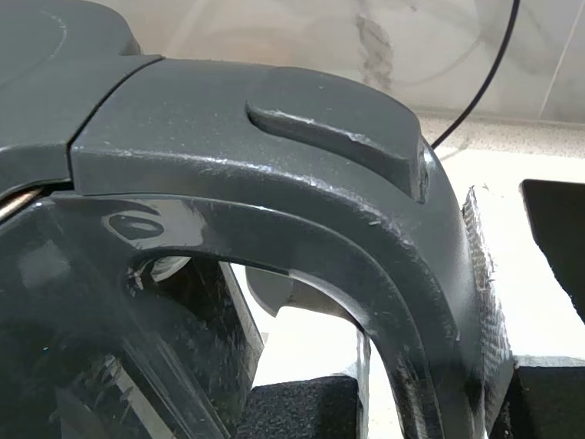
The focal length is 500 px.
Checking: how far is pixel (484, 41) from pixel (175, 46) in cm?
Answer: Around 35.3 cm.
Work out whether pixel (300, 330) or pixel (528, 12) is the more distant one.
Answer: Pixel (528, 12) is more distant.
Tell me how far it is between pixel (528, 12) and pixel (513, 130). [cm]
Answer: It comes to 15.0 cm.
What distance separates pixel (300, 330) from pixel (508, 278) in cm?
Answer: The distance is about 3.7 cm.
